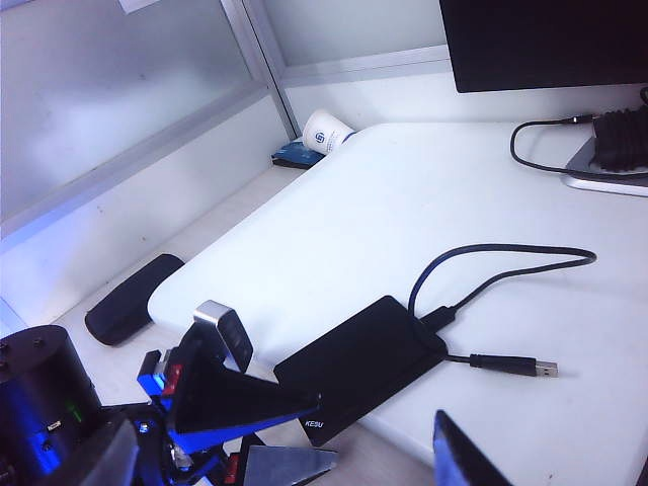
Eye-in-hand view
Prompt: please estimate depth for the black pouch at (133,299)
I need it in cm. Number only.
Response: 61.9

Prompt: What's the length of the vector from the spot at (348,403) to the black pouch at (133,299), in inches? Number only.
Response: 16.1

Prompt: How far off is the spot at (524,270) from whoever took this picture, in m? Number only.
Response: 0.379

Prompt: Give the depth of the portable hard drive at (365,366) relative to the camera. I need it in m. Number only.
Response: 0.343

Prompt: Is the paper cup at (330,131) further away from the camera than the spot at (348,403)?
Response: yes

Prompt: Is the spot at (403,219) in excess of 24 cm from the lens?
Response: yes

